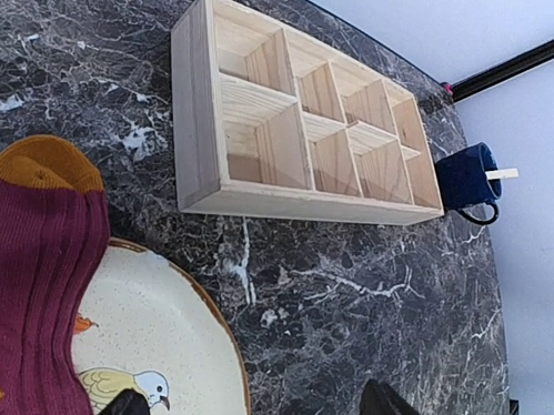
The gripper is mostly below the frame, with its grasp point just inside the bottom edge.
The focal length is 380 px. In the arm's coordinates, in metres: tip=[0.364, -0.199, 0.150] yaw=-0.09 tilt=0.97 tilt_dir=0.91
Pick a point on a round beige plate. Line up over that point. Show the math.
Round beige plate: pixel (151, 331)
Spot straight below the gripper: (105, 366)
Offset right in the picture ≈ 0.027 m
Offset up in the picture ≈ 0.022 m
Picture right, in the arm's axes = (cos(yaw), sin(yaw)) = (cos(-0.09), sin(-0.09)) = (0.996, -0.090)
Picture up, in the arm's axes = (-sin(yaw), cos(yaw)) = (0.090, 0.996)
Move = offset right · picture right + offset up · picture up = 0.027 · (0.996, -0.090) + 0.022 · (0.090, 0.996) = (0.029, 0.019) m
Goal = tip + move = (0.364, -0.199) + (0.029, 0.019) = (0.393, -0.180) m
Length of the move = √(0.029² + 0.019²) = 0.035 m
Lined up already (within 0.02 m)? 0.035 ≥ 0.02, so no
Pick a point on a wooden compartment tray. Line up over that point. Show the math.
Wooden compartment tray: pixel (292, 131)
Spot straight below the gripper: (105, 366)
Offset right in the picture ≈ 0.115 m
Offset up in the picture ≈ 0.166 m
Picture right, in the arm's axes = (cos(yaw), sin(yaw)) = (cos(-0.09), sin(-0.09)) = (0.996, -0.090)
Picture up, in the arm's axes = (-sin(yaw), cos(yaw)) = (0.090, 0.996)
Move = offset right · picture right + offset up · picture up = 0.115 · (0.996, -0.090) + 0.166 · (0.090, 0.996) = (0.129, 0.155) m
Goal = tip + move = (0.364, -0.199) + (0.129, 0.155) = (0.493, -0.044) m
Length of the move = √(0.129² + 0.155²) = 0.202 m
Lined up already (within 0.02 m)? 0.202 ≥ 0.02, so no
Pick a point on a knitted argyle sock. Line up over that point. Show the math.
Knitted argyle sock: pixel (1, 396)
Spot straight below the gripper: (105, 366)
Offset right in the picture ≈ -0.058 m
Offset up in the picture ≈ -0.019 m
Picture right, in the arm's axes = (cos(yaw), sin(yaw)) = (cos(-0.09), sin(-0.09)) = (0.996, -0.090)
Picture up, in the arm's axes = (-sin(yaw), cos(yaw)) = (0.090, 0.996)
Move = offset right · picture right + offset up · picture up = -0.058 · (0.996, -0.090) + (-0.019) · (0.090, 0.996) = (-0.059, -0.014) m
Goal = tip + move = (0.364, -0.199) + (-0.059, -0.014) = (0.305, -0.213) m
Length of the move = √((-0.059)² + (-0.014)²) = 0.061 m
Lined up already (within 0.02 m)? 0.061 ≥ 0.02, so no
